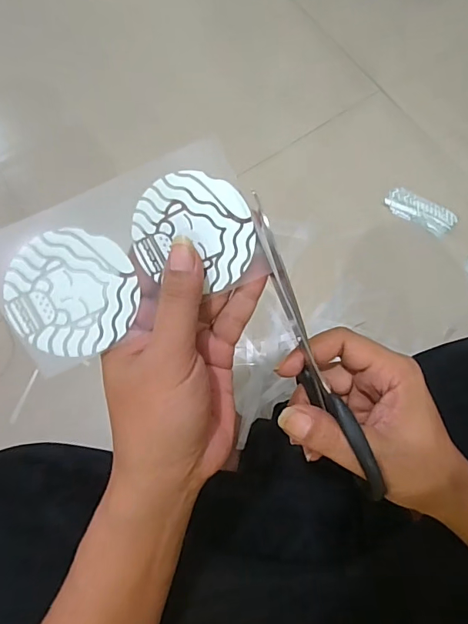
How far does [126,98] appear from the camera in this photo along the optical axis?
689 mm

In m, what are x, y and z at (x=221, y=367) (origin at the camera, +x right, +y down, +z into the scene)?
(-0.007, 0.034, 0.279)

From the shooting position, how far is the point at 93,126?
2.278 ft

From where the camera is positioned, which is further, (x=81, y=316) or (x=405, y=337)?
(x=405, y=337)

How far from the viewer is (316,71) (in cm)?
73.5

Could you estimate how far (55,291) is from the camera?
0.245 metres

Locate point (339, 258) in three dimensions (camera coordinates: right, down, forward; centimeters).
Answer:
(15.8, -8.0, 65.9)

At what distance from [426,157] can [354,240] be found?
0.202m

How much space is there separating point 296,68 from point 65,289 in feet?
2.163

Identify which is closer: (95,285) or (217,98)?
(95,285)

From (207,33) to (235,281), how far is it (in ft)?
2.229

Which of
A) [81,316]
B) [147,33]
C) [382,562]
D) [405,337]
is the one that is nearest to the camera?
[81,316]

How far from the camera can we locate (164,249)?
25.3 centimetres

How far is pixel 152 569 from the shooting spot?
0.269 m

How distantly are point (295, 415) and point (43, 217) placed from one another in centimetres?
17.6

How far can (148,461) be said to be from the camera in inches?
9.28

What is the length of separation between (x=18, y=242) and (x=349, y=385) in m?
0.224

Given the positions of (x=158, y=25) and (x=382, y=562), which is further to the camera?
(x=158, y=25)

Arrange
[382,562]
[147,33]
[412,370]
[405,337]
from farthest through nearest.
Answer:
1. [147,33]
2. [405,337]
3. [382,562]
4. [412,370]

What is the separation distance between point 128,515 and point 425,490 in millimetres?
173

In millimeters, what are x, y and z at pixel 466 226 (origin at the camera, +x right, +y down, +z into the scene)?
(361, -133, 669)

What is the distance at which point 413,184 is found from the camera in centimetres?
69.2

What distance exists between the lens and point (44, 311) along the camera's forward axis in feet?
0.798
